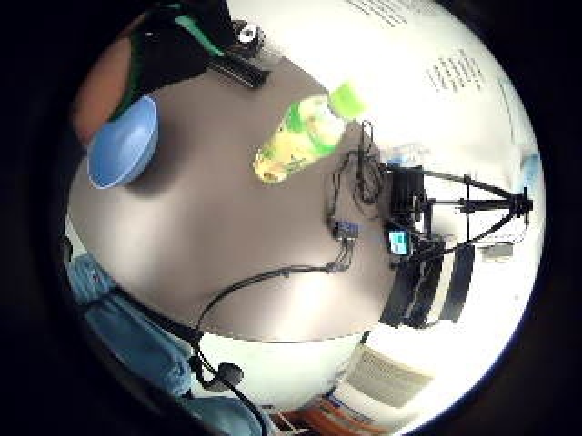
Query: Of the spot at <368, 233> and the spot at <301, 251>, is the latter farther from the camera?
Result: no
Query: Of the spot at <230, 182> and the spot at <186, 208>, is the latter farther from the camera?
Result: no
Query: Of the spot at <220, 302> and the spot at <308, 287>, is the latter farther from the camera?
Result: yes
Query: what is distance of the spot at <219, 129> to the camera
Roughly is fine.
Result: 21 centimetres
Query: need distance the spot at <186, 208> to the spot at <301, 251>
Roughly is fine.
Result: 24 centimetres
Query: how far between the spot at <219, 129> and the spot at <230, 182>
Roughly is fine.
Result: 11 centimetres
